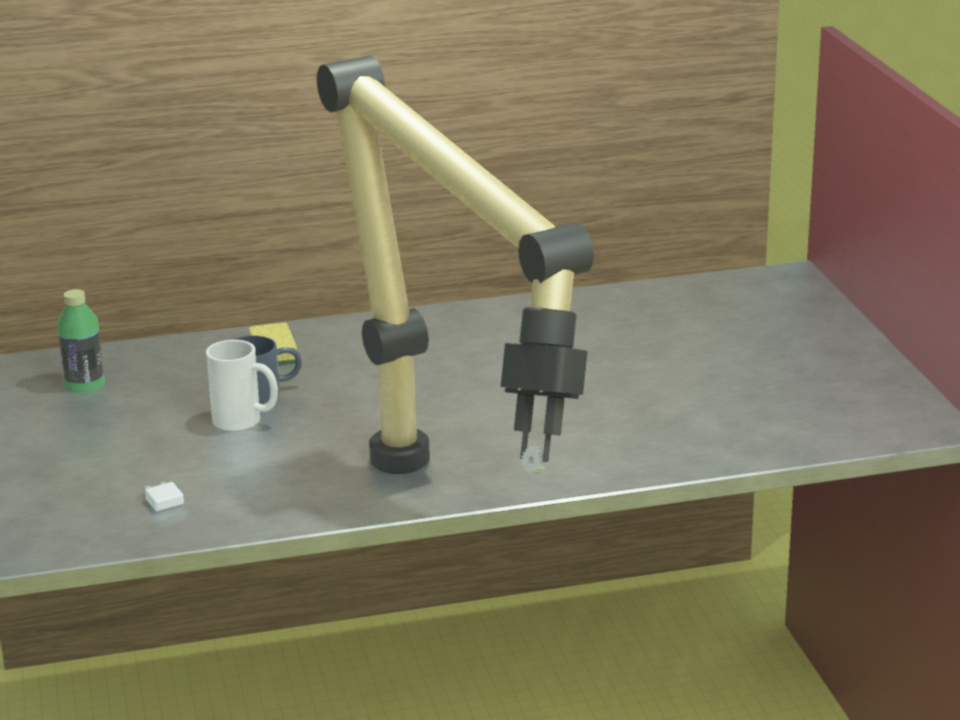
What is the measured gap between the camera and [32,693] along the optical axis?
3596 millimetres

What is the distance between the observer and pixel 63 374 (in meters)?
3.02

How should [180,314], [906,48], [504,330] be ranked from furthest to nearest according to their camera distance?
[906,48]
[180,314]
[504,330]

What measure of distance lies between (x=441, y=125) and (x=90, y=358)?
77.2 cm

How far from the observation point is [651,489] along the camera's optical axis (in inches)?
107.36

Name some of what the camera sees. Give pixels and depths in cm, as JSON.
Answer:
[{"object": "mug", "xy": [236, 385], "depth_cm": 286.4}, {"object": "gear", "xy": [533, 460], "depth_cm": 245.4}]

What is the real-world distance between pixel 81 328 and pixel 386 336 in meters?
0.55

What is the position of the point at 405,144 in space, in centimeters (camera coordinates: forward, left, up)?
(256.7, 9.6, 27.7)

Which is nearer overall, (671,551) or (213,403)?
(213,403)

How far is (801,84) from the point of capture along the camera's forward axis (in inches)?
258.63

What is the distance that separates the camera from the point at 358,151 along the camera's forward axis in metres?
2.65

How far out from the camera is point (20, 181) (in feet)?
10.74

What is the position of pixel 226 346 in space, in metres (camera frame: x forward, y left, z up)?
(2.907, 0.369, 0.020)

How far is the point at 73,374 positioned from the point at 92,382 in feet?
0.10

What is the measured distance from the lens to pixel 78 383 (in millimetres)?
3005

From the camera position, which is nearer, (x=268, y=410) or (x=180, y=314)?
(x=268, y=410)

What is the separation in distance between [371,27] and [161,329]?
0.64 meters

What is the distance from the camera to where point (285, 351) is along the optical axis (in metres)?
2.98
